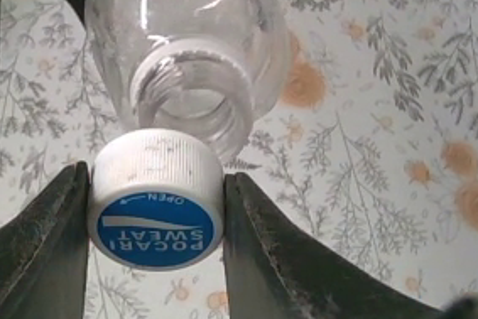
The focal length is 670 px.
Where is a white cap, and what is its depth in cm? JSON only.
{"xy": [156, 178], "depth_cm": 13.1}
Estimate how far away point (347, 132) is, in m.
0.55
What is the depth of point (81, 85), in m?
0.56
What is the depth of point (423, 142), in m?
0.54
